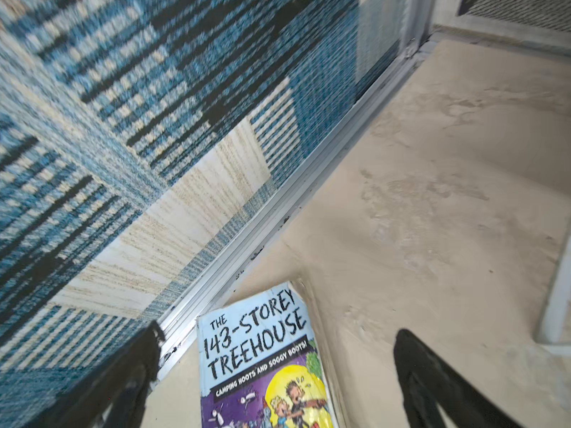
How far is the spot at (499, 200) beyond the paperback book at (262, 370) as seen from the camera? A rough figure will do.
5cm

Depth reading at the spot at (395, 288)? A rough figure will do.
25cm

the depth at the spot at (121, 262)? A rough figure will do.
25cm

Compute the depth of the spot at (487, 319) in camera coordinates. A rough figure will do.
22cm

